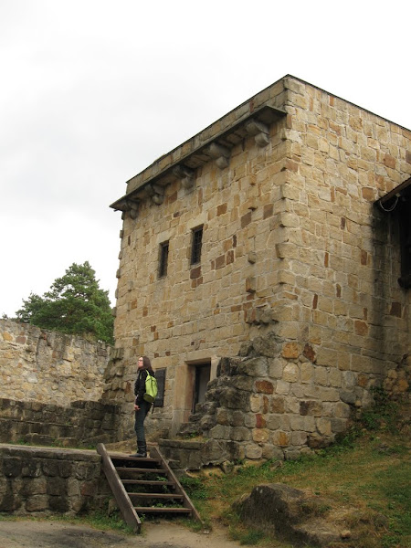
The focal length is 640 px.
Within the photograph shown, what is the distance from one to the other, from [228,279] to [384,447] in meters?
3.71

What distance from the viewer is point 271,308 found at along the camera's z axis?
385 inches

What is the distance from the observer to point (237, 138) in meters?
11.4

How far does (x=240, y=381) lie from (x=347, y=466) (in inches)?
72.0

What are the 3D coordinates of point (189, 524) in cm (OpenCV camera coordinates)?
(-18, 290, 739)

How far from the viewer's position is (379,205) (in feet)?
37.2

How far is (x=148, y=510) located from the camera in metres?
7.39

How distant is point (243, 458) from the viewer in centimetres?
877

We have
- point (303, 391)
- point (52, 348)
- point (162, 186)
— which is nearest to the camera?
point (303, 391)

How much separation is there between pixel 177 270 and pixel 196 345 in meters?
1.79

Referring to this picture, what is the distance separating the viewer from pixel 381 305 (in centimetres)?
1100

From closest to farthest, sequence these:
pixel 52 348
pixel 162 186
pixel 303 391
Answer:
pixel 303 391
pixel 162 186
pixel 52 348

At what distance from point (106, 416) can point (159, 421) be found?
5.81 ft

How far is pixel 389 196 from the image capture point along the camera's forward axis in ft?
36.3

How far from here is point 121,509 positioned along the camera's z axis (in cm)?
747

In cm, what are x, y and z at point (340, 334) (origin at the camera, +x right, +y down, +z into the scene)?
(218, 98, 1031)

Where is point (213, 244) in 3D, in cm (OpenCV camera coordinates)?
(14, -54, 1161)

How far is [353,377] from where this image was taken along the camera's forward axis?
34.0 feet

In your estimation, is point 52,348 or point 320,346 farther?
point 52,348

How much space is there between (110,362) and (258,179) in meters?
5.69

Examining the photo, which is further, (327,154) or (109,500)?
(327,154)

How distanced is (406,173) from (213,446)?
6.58 m

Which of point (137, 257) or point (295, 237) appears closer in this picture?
point (295, 237)
